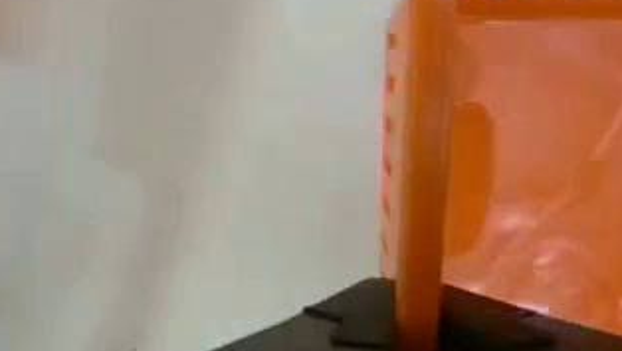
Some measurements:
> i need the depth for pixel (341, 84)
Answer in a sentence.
Pixel (341, 84) lies at roughly 225 millimetres from the camera.
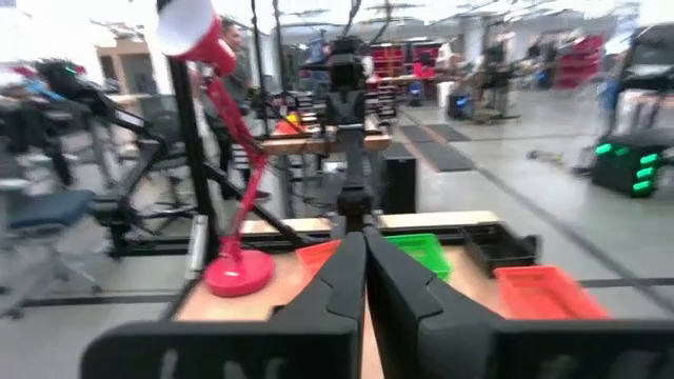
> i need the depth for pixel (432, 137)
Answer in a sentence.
Pixel (432, 137) lies at roughly 4935 millimetres from the camera.
